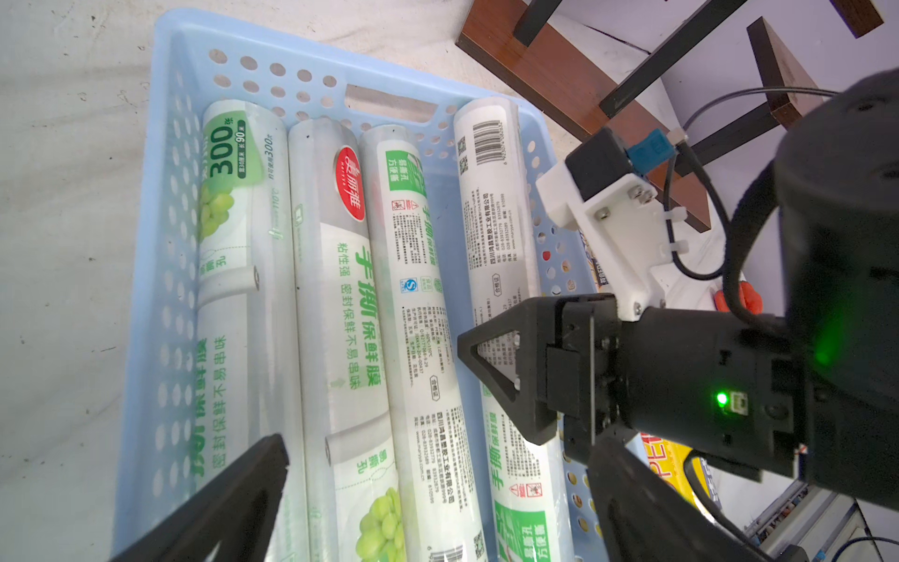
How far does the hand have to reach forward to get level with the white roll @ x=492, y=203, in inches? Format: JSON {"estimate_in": 5.7}
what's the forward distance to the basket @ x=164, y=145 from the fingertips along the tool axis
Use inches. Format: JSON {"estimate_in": 3.5}
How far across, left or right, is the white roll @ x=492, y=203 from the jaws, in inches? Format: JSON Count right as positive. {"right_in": 1.3}
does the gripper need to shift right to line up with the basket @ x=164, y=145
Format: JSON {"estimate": false}
